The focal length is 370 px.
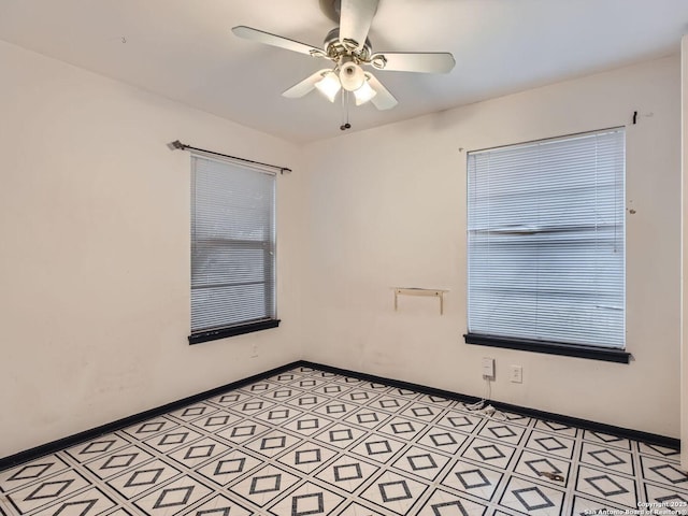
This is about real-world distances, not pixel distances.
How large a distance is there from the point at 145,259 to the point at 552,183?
305cm

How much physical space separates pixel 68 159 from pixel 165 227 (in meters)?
0.75

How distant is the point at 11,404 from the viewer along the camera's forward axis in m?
2.16

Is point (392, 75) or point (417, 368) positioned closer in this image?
point (392, 75)

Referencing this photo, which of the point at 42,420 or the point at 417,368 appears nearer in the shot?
the point at 42,420

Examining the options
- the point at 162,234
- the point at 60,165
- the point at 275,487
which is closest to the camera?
the point at 275,487

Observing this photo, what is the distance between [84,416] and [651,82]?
13.9 ft

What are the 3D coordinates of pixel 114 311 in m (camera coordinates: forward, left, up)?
(2.62, 1.61, -0.37)

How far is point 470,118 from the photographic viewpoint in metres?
3.04

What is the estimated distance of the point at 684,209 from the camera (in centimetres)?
205

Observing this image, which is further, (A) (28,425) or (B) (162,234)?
(B) (162,234)

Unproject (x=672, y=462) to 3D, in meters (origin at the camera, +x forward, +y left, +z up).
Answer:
(2.14, -1.88, -1.17)

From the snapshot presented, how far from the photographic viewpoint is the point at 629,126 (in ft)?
7.98

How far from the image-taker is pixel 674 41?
2139 millimetres

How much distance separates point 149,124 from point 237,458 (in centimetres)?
243

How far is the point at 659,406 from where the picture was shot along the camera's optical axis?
234cm

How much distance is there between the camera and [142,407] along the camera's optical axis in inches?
109

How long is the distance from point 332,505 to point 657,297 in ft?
7.52

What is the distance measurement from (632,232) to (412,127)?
185 cm

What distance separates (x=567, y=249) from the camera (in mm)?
2664

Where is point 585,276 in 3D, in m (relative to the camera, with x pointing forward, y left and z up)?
(2.60, -1.68, -0.13)

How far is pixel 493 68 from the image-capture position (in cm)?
245

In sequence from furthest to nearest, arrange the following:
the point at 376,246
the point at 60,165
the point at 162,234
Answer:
the point at 376,246
the point at 162,234
the point at 60,165
